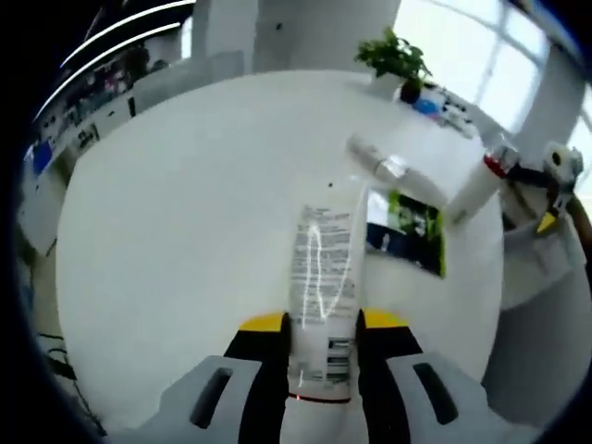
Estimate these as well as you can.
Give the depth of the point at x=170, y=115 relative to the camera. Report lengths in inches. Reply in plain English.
Measured from the camera, the point at x=170, y=115 is 15.7 in away.
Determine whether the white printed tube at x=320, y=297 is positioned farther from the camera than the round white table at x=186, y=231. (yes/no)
No.
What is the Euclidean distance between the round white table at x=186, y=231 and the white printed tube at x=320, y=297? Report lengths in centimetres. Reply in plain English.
Measured in 3D, the distance from the round white table at x=186, y=231 to the white printed tube at x=320, y=297 is 17.9 cm.
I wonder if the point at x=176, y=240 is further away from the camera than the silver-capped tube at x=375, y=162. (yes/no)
No.
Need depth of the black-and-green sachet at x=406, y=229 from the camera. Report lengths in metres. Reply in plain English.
Seen from the camera, the black-and-green sachet at x=406, y=229 lies at a depth of 0.234 m.
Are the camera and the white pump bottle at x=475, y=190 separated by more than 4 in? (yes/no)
Yes.
